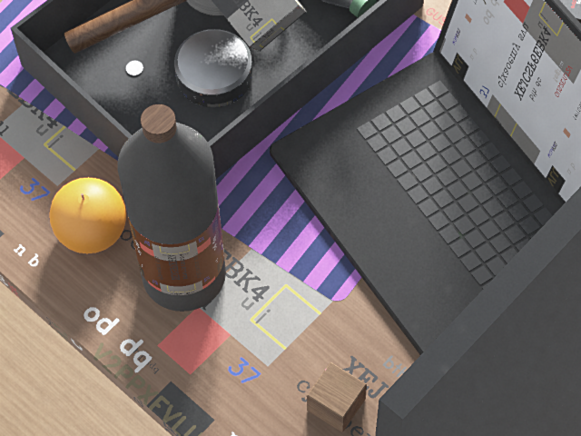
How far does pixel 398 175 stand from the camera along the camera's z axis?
169.2cm

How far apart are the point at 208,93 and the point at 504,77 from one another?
318mm

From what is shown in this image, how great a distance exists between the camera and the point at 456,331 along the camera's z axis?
102.6cm

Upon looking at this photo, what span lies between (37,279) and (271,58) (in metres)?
0.364

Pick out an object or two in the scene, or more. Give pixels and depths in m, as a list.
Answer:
- can (213, 68): 1.726 m
- coin (134, 68): 1.767 m

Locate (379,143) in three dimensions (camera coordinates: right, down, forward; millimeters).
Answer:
(96, -81, 1709)

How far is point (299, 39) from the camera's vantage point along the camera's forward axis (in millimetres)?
1785

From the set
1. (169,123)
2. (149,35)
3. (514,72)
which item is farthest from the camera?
(149,35)

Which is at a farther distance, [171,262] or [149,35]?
[149,35]

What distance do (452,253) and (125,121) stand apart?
0.388 m

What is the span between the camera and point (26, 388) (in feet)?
8.237

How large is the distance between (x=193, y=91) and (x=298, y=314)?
277mm

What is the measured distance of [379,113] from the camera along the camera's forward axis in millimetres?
1727

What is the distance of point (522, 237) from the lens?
1.654 meters

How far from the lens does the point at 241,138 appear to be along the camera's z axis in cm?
168.4

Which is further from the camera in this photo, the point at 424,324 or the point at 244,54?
the point at 244,54

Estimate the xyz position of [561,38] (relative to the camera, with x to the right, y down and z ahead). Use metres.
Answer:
(0.267, -0.177, 1.562)

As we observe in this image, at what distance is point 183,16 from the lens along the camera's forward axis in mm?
1801
